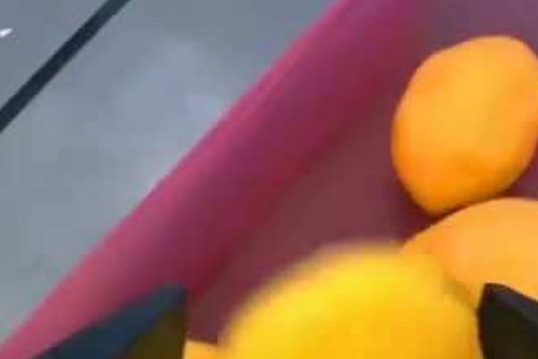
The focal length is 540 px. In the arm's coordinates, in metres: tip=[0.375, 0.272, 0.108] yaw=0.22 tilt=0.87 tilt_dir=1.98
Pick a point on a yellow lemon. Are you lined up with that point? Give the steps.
Yellow lemon: pixel (352, 349)
Where the gripper would land if it went straight down: (357, 347)
Error right in the image ≈ -0.001 m
Error up in the image ≈ 0.000 m
Image right, in the arm's axes = (cos(yaw), sin(yaw)) = (cos(0.22), sin(0.22)) = (0.976, 0.218)
Image up, in the arm's axes = (-sin(yaw), cos(yaw)) = (-0.218, 0.976)
Move = error right · image right + error up · image up = -0.001 · (0.976, 0.218) + 0.000 · (-0.218, 0.976) = (-0.001, 0.000) m
New position = tip + move = (0.375, 0.272) + (-0.001, 0.000) = (0.374, 0.272) m
Length of the move = √((-0.001)² + 0.000²) = 0.001 m
Lined up (within 0.02 m)? 0.001 < 0.02, so yes
